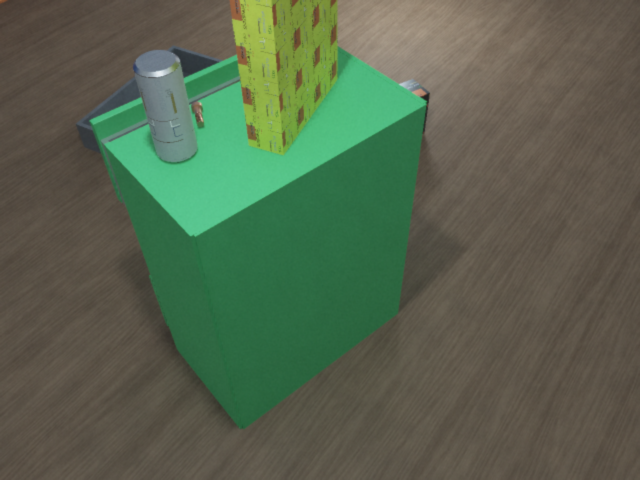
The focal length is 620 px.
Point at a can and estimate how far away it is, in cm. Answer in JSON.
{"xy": [166, 105], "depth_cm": 72.5}
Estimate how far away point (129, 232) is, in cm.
140.8
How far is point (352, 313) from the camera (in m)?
1.109
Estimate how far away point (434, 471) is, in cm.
104.1
